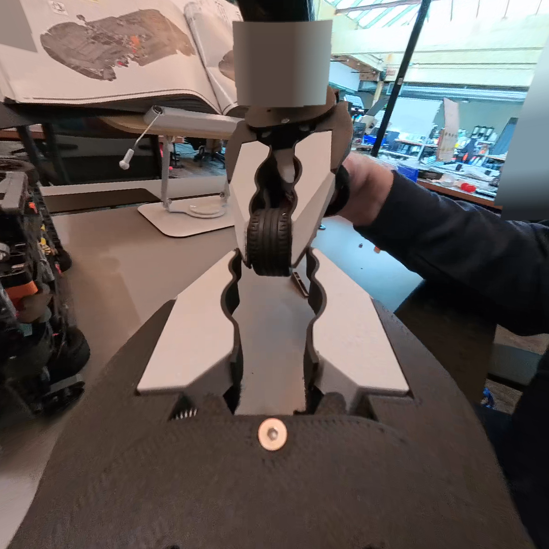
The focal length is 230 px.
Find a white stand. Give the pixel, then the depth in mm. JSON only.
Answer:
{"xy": [190, 216], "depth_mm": 463}

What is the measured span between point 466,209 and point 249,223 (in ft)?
0.888

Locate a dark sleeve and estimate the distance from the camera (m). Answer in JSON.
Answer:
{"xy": [445, 237], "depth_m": 0.265}

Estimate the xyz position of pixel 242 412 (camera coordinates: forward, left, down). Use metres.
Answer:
(0.183, 0.026, 0.109)

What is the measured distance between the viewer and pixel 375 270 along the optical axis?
39.7 cm

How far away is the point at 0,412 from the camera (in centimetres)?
16.1

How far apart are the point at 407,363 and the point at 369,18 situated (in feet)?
25.128

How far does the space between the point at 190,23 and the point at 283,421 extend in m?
0.575

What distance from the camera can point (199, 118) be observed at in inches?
13.59

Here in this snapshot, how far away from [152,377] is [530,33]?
7236 millimetres

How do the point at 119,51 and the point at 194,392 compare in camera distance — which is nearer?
the point at 194,392

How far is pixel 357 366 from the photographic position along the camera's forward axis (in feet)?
0.220

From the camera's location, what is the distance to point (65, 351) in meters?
0.176

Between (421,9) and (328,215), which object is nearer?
(328,215)

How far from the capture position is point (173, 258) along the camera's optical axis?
0.342 meters

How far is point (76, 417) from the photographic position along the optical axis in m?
0.056

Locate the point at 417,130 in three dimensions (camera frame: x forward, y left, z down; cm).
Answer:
(478.4, -297.8, -299.0)

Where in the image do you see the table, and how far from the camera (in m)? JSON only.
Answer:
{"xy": [133, 267], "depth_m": 0.314}

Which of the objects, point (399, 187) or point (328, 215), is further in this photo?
point (399, 187)

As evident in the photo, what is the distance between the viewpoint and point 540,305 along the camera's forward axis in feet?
0.859

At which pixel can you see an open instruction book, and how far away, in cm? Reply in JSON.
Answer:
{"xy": [104, 59], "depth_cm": 28.5}
